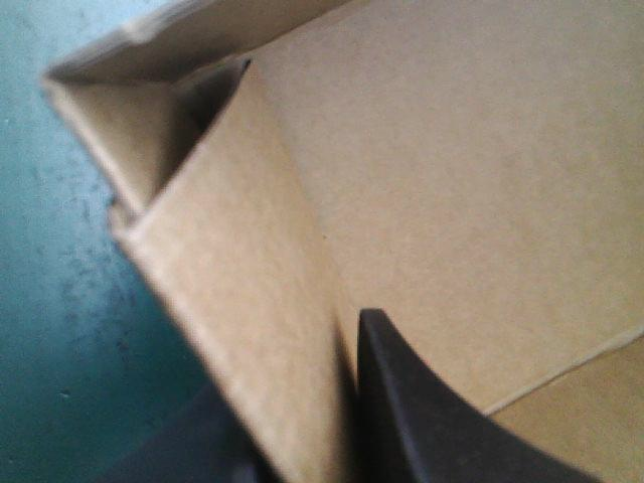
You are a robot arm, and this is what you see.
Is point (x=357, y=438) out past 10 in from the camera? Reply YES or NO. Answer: NO
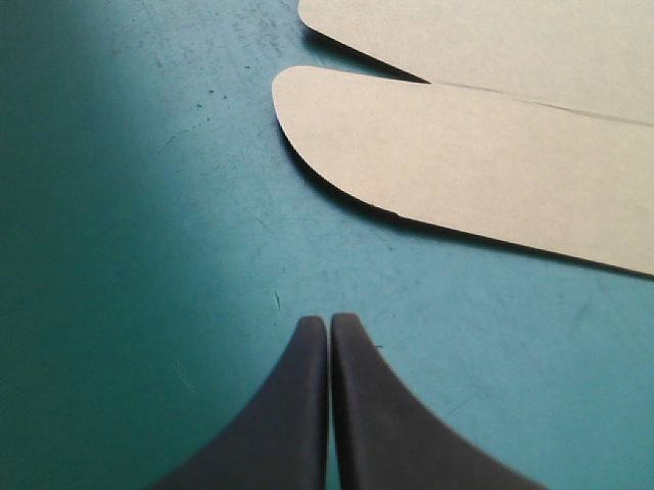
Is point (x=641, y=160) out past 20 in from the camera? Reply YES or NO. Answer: NO
